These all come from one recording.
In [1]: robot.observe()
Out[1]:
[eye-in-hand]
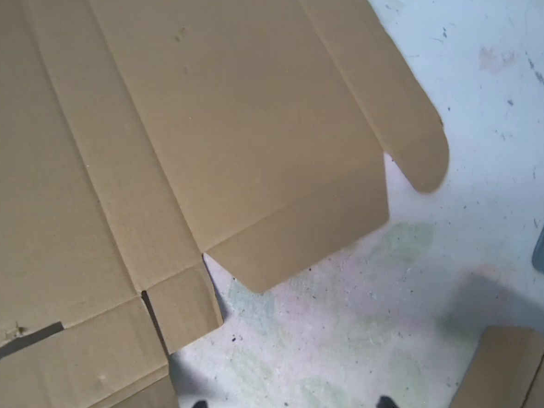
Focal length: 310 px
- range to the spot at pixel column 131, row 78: 12 inches
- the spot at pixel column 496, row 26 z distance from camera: 11 inches
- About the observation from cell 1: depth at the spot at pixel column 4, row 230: 10 inches
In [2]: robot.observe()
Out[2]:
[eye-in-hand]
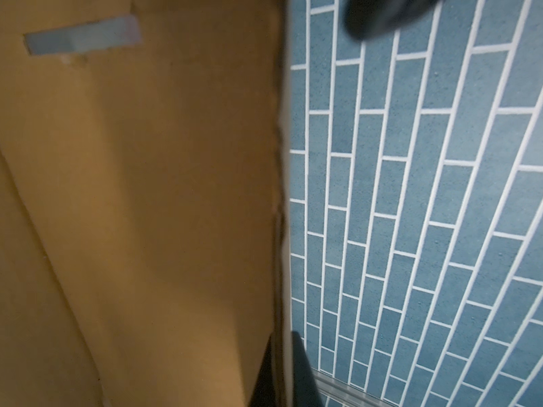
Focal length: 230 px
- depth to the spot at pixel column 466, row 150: 12 inches
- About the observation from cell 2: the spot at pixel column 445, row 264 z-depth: 14 inches
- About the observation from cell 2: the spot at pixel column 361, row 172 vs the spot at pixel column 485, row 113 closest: the spot at pixel column 485, row 113
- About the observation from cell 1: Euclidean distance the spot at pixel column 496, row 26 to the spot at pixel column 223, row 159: 10 inches
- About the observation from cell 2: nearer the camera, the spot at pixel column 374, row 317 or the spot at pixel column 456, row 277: the spot at pixel column 456, row 277
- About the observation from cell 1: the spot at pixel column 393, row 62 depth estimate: 11 inches
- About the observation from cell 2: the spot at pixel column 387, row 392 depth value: 21 inches
